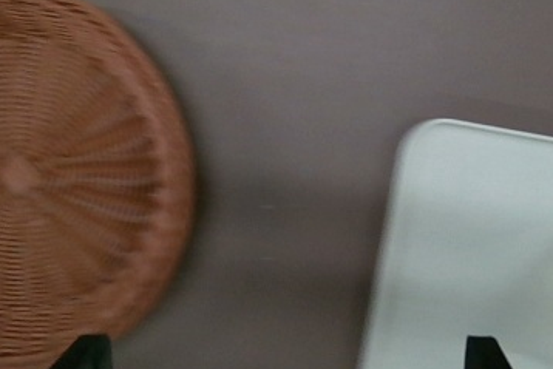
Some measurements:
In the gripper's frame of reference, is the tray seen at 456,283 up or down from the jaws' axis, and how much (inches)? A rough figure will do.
Down by 4 in

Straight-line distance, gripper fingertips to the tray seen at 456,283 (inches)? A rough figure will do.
Roughly 14 in

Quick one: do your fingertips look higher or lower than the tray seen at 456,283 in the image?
Lower

